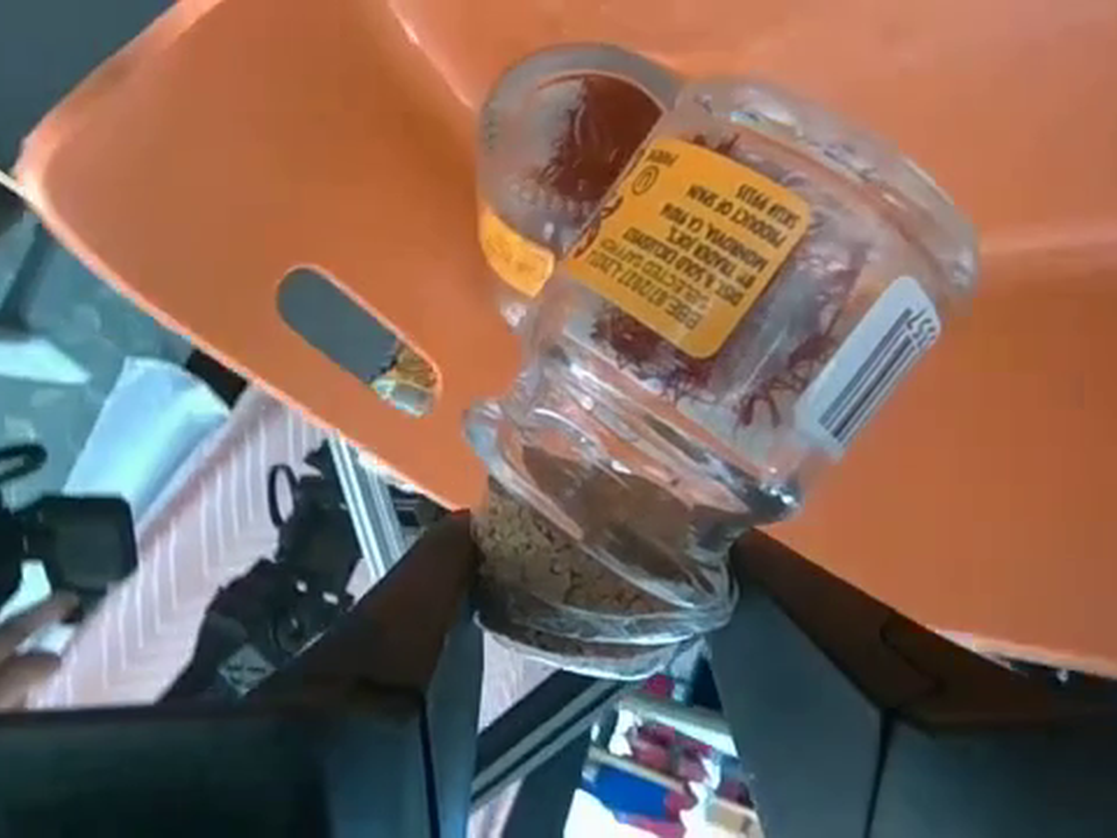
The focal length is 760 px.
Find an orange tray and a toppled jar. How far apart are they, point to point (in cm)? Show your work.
Orange tray: pixel (1041, 503), depth ≈ 14.3 cm
Toppled jar: pixel (755, 289), depth ≈ 8.3 cm
Offset across the image ≈ 7.9 cm
Depth offset = 14.3 − 8.3 = 6.0 cm
Distance = √(offset across the image² + depth offset²) = √(7.9² + 6.0²) = 9.9 cm
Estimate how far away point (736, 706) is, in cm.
8.8
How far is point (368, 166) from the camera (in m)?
0.154
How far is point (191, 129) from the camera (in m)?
0.115
